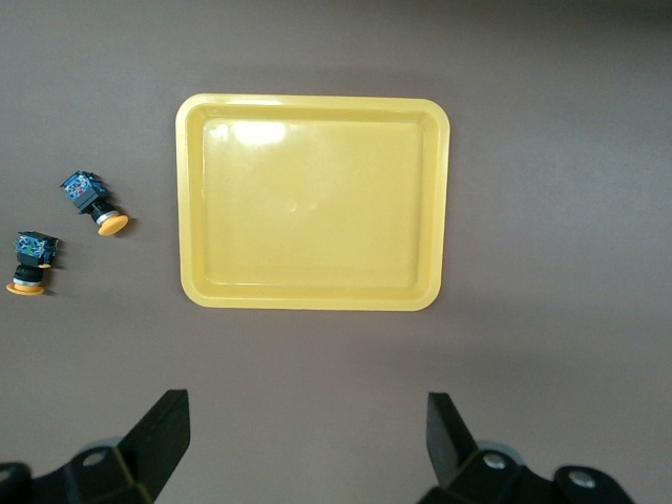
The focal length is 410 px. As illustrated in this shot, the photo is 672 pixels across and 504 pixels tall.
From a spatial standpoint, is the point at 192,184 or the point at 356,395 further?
the point at 356,395

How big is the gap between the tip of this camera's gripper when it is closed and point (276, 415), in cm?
45.4

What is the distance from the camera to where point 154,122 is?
20.34 inches

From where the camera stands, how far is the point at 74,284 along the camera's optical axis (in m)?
0.55

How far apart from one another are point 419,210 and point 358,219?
81mm

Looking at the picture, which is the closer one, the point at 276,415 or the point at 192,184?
the point at 192,184

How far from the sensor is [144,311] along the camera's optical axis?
0.55 meters

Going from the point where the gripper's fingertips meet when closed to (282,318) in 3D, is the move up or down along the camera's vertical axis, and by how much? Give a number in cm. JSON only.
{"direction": "down", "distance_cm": 2.9}

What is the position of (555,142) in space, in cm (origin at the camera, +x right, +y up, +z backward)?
(28.3, 14.5, -52.5)

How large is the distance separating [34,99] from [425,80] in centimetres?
49.7

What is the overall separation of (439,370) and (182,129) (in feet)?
1.52

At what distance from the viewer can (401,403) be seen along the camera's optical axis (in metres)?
0.58

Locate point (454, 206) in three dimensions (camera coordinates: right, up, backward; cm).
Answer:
(15.2, 6.2, -53.6)

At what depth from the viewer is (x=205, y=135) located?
0.52 m

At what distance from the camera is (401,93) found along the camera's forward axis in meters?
0.51

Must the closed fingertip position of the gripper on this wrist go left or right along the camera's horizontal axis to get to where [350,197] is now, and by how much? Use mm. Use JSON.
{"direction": "right", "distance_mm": 26}

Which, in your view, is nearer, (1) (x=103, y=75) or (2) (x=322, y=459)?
(1) (x=103, y=75)

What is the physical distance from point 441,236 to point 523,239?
12.1 cm

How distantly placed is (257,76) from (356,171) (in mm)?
172

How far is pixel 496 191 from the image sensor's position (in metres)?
0.53

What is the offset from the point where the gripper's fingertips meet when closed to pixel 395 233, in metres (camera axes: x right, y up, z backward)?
(0.086, 0.086, -0.376)

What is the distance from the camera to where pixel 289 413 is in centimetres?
57.7

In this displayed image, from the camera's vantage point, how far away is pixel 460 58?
0.51 meters

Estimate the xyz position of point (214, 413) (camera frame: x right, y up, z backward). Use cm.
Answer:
(-17.6, -22.7, -57.6)

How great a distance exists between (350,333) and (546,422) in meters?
0.32
